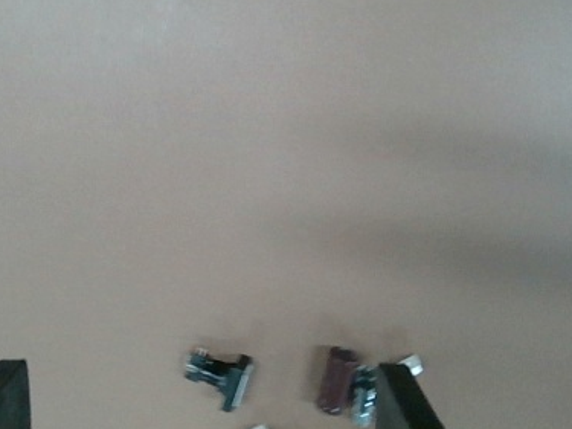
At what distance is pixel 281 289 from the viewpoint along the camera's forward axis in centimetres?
60.5

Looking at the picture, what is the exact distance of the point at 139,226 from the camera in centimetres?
59.2

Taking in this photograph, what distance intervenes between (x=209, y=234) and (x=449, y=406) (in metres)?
0.30

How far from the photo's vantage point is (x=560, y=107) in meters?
0.56

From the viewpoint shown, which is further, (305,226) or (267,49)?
(305,226)

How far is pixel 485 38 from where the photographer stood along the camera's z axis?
54.5 cm

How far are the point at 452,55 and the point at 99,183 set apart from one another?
36.1 cm

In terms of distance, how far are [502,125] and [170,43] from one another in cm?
32.2

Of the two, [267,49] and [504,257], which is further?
[504,257]

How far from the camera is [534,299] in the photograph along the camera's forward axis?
1.977 ft

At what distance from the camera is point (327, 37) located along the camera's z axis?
0.55 m

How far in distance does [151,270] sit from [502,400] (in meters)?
0.38

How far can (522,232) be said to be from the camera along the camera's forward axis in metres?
0.59

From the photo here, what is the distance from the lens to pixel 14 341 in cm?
62.4

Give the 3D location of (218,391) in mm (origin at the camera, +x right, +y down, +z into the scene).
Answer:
(-72, 185, 632)

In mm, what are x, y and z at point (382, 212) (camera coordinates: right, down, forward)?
(92, -2, 584)

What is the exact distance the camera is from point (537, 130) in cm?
56.3

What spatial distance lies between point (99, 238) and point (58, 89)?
15.6 cm

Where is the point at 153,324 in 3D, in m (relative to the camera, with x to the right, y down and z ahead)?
(-0.139, 0.114, 0.617)

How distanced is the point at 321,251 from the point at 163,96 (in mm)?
216

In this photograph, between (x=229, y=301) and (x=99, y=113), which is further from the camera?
(x=229, y=301)
